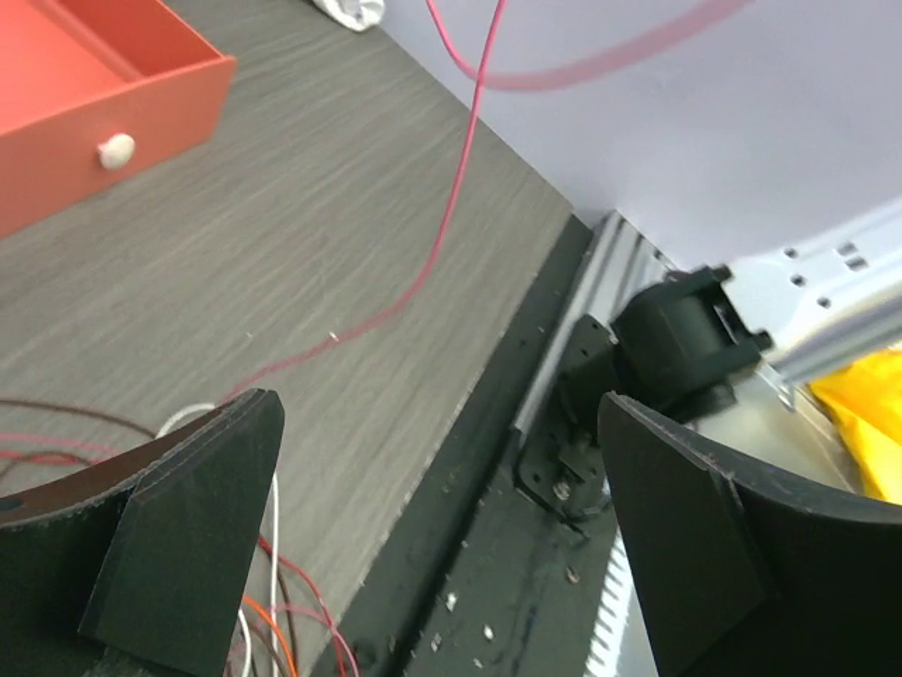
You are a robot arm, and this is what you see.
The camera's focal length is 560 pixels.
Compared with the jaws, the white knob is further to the left in the image.
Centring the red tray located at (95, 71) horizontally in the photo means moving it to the right.
